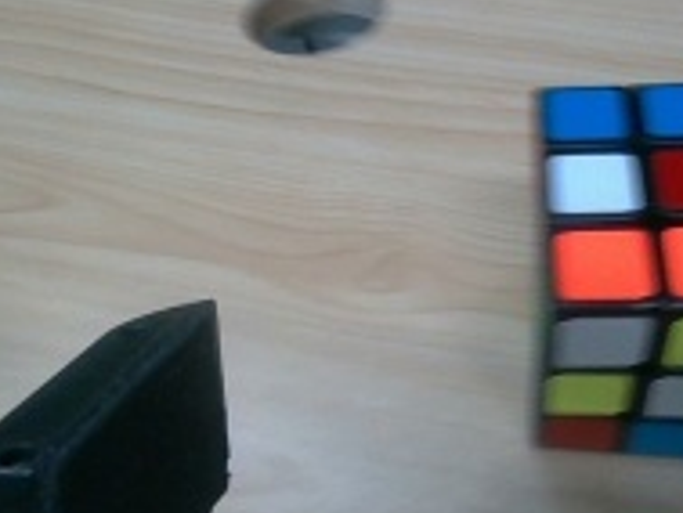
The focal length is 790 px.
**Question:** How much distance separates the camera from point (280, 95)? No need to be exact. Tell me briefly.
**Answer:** In this image, the depth of point (280, 95) is roughly 26 cm.

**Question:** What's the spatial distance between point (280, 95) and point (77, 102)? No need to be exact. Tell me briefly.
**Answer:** Point (280, 95) and point (77, 102) are 7 cm apart.

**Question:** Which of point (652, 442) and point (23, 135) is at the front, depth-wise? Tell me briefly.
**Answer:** From the camera's viewpoint, the closer of point (652, 442) and point (23, 135) is point (652, 442).

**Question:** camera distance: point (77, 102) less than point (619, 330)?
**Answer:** No.

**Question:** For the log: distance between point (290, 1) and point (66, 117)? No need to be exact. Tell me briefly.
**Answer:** The segment joining point (290, 1) and point (66, 117) has a length of 9 cm.

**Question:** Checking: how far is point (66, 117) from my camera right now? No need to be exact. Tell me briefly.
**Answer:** The depth of point (66, 117) is 27 cm.

